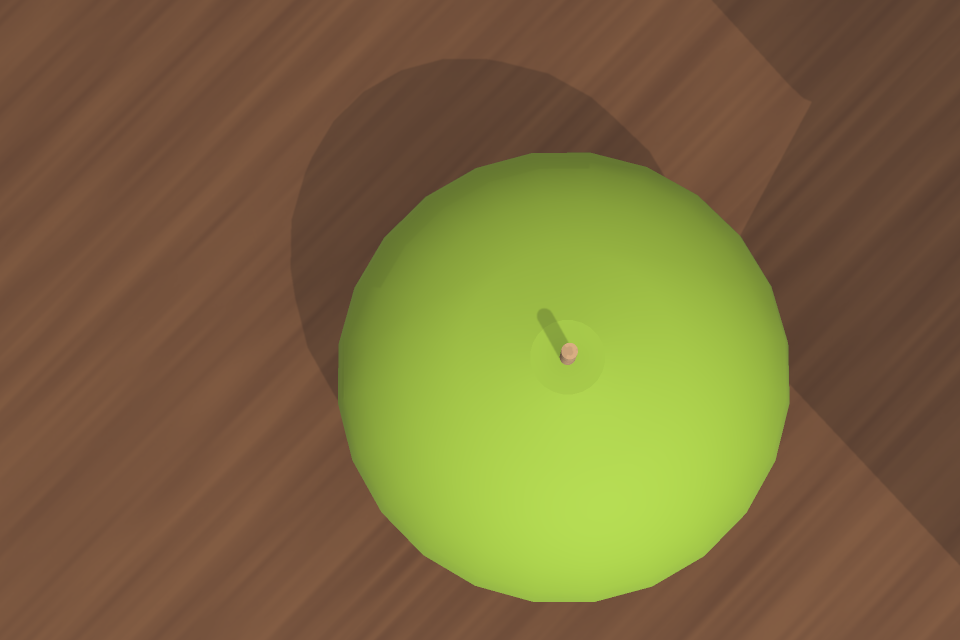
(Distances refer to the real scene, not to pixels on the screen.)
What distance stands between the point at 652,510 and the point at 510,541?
2.4cm

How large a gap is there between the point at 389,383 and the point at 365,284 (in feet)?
0.07

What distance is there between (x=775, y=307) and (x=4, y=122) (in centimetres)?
17.2

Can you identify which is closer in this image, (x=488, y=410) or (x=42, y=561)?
(x=488, y=410)

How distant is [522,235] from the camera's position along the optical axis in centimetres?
22.5

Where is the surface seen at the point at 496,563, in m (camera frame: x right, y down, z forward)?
(0.003, 0.041, 0.232)

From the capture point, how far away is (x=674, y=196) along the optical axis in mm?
237

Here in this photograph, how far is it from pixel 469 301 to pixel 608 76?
3.83 inches

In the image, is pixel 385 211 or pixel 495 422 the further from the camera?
pixel 385 211

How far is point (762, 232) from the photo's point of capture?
0.970 feet

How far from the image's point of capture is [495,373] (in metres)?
0.22

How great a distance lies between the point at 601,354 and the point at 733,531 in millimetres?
87

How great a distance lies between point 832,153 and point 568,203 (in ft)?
0.31

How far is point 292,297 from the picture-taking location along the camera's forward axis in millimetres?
297

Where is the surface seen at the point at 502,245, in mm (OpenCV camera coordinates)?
(4, -12, 225)

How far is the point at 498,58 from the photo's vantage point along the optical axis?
0.30 metres

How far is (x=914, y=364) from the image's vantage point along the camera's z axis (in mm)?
291

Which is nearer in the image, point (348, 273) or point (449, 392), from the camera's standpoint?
point (449, 392)

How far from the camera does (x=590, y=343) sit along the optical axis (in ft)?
0.72

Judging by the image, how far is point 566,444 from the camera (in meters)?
0.22

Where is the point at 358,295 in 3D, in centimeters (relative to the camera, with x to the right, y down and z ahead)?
(-2.1, -0.4, 24.3)
